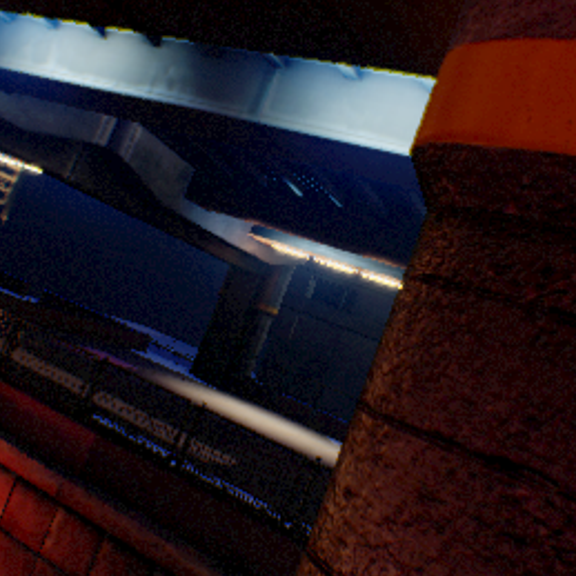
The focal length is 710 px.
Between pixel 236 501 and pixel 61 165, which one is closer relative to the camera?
pixel 236 501

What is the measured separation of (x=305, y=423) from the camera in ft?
118

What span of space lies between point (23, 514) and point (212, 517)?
13.3ft

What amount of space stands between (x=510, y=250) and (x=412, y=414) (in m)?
0.49

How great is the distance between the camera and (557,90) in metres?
1.78

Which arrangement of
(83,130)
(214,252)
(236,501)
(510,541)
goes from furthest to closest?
(214,252)
(83,130)
(236,501)
(510,541)

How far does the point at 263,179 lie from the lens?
89.3ft

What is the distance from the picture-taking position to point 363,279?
1885 inches

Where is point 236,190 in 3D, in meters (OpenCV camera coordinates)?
(-1.98, -3.98, 28.05)

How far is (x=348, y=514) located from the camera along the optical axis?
1.90 meters

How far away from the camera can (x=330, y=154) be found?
47.6 feet

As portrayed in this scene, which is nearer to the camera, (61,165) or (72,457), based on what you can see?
(72,457)

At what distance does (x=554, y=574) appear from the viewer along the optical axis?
160 centimetres

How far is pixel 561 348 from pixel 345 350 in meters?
45.9

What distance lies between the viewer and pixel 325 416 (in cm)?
3550

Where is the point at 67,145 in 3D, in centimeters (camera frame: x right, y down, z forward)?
(-781, -518, 2539)

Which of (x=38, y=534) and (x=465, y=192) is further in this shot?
(x=38, y=534)

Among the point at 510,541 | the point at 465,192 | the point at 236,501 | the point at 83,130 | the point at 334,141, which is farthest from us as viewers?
the point at 83,130

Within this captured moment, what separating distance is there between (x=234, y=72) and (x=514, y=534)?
562 inches

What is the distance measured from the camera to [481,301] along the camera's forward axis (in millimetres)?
1819

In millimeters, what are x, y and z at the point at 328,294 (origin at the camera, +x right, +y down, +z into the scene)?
(2873, 262, 49719)

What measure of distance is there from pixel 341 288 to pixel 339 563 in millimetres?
47638

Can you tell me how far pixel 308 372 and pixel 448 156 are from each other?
51612 millimetres
